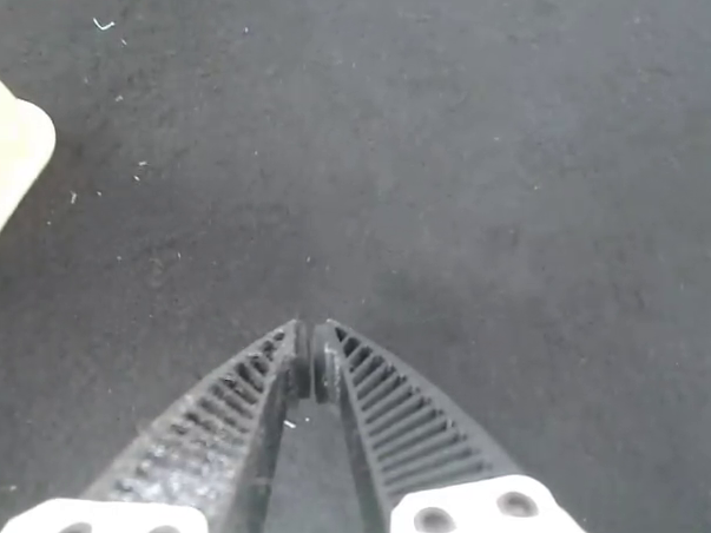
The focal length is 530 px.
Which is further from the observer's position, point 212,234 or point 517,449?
point 212,234

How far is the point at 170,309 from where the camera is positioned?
0.546 feet

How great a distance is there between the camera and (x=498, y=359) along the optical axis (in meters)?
0.160

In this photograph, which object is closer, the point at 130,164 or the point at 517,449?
the point at 517,449

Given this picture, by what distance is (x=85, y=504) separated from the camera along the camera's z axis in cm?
7.5

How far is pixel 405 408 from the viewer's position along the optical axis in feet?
0.327

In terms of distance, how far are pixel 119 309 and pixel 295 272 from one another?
0.055 m

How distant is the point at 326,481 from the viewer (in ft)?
0.489

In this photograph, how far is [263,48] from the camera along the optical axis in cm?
20.2

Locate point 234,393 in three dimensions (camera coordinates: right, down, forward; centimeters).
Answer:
(-2.4, 2.5, 10.4)

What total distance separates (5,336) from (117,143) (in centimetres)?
7.3

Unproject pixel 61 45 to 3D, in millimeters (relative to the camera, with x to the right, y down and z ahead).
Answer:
(-112, -85, 204)

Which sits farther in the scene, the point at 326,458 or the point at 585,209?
the point at 585,209

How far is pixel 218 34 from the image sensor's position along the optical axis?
0.672ft

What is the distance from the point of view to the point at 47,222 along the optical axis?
177mm

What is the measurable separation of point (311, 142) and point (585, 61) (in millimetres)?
105

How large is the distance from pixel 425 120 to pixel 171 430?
0.138 m

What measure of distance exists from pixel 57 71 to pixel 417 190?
142mm

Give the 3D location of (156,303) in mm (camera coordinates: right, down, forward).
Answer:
(-62, 12, 167)

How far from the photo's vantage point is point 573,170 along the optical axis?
0.598ft

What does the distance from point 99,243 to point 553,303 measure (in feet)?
0.479
